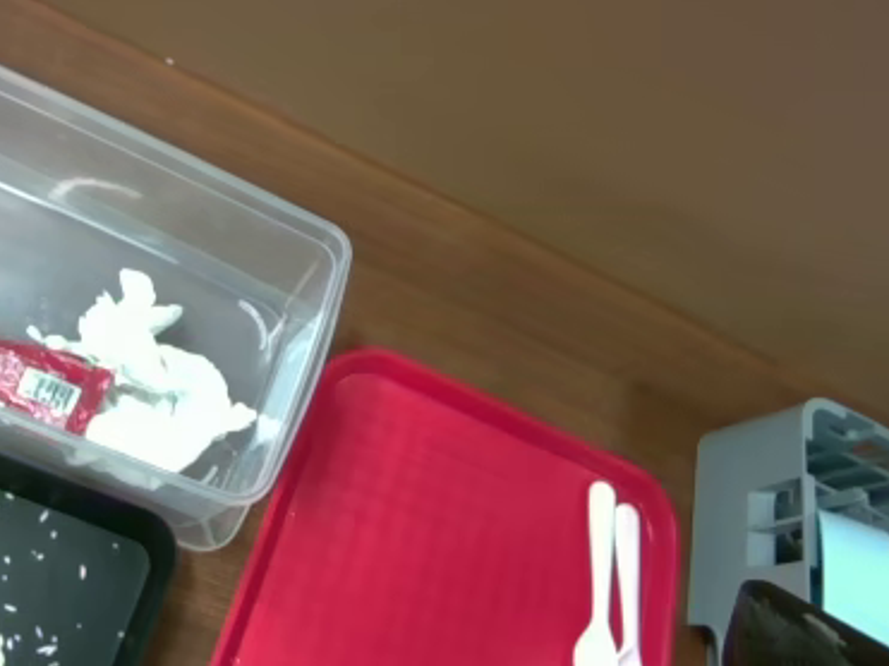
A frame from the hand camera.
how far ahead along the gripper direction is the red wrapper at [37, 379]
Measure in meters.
0.318 m.
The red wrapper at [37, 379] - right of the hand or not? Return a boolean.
False
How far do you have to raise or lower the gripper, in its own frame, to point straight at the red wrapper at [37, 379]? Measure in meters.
0.140 m down.
